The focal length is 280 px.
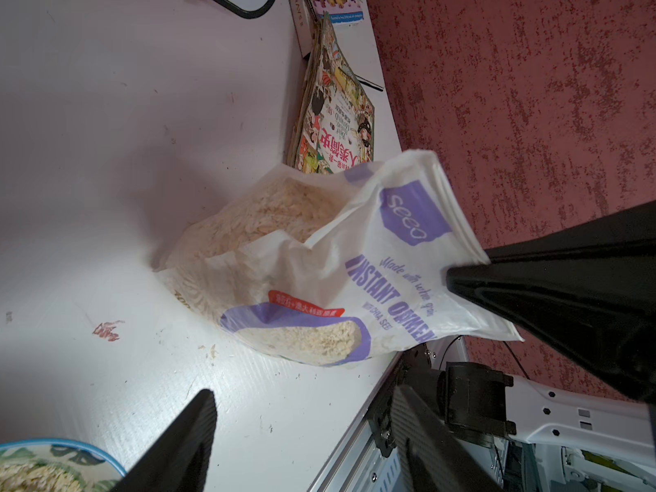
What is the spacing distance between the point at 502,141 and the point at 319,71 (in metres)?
0.395

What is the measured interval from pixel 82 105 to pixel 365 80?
43.4 centimetres

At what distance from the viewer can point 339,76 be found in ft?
1.342

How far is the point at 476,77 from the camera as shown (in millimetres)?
544

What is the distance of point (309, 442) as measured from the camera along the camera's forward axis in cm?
30.0

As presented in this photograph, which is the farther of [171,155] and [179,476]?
[171,155]

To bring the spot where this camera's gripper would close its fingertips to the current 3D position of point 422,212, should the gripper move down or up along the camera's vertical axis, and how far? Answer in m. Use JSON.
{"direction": "up", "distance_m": 0.063}

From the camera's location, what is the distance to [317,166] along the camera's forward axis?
1.177ft

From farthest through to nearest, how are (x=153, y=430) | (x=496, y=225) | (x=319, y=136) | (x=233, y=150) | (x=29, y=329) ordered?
(x=496, y=225) → (x=319, y=136) → (x=233, y=150) → (x=153, y=430) → (x=29, y=329)

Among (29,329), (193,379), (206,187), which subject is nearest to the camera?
(29,329)

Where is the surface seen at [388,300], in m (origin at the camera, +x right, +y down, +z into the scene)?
(0.029, 0.025, 0.139)

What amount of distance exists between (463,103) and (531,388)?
47.7 cm

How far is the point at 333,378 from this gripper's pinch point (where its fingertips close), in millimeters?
269

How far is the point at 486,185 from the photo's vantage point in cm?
59.0

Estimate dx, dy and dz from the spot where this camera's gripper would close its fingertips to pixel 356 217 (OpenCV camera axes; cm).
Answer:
(2.0, -6.1, 2.2)

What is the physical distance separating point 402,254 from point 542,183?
558 millimetres

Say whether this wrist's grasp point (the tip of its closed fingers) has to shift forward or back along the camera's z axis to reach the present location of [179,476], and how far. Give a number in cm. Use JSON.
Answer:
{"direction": "back", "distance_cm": 2.9}

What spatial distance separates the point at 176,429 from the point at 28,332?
0.506 ft

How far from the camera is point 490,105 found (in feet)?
1.788

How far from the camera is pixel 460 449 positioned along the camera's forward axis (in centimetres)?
7.0

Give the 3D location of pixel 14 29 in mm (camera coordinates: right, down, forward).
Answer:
(-199, -128, 157)

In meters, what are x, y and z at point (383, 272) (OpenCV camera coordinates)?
(0.025, 0.011, 0.129)

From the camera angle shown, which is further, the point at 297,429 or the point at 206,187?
the point at 297,429

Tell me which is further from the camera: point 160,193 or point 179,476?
point 160,193

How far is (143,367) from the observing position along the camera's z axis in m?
0.190

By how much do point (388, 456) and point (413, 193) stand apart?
409 millimetres

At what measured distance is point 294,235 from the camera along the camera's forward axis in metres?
0.130
